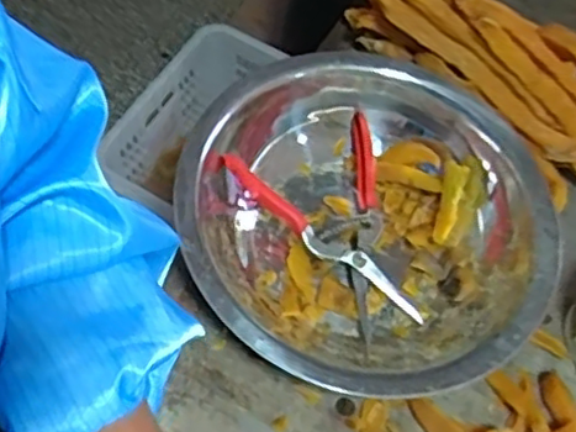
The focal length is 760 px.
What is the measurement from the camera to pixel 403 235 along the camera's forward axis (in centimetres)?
63.0

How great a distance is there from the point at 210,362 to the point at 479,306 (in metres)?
0.209

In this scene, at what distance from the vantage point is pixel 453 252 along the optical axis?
2.019 ft

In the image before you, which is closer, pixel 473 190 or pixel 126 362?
pixel 126 362

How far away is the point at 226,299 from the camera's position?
0.505 meters

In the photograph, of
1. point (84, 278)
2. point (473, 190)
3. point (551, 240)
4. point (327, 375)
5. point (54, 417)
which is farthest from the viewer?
point (473, 190)

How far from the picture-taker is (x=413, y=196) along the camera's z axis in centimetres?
63.6

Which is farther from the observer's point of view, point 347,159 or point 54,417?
point 347,159

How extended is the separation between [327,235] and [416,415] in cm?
14.8

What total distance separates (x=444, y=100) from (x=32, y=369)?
16.77 inches

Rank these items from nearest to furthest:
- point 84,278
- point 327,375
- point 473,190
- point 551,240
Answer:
1. point 84,278
2. point 327,375
3. point 551,240
4. point 473,190

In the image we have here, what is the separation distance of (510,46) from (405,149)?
116 mm

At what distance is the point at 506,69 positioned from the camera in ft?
2.036

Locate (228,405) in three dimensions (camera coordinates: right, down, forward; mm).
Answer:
(-43, 137, 551)

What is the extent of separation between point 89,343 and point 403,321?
1.080 feet

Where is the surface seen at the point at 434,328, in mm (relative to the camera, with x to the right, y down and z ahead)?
(112, 86, 584)

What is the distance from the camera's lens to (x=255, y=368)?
22.22 inches

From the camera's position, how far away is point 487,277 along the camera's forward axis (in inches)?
23.43

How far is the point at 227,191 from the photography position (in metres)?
0.598

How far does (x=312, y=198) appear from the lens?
635 millimetres

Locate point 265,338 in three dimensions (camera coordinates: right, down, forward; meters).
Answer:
(-0.015, 0.080, 0.498)

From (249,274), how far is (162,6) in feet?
4.162

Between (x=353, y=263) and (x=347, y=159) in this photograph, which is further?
(x=347, y=159)
